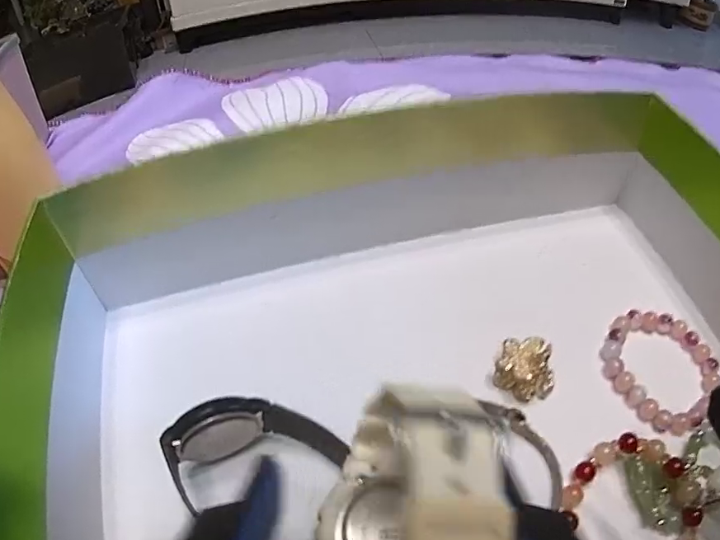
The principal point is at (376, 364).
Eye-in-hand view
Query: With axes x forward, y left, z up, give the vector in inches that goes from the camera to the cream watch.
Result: (3.5, -0.3, -1.4)
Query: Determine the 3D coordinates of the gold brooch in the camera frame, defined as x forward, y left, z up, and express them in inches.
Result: (7.1, -2.1, -0.5)
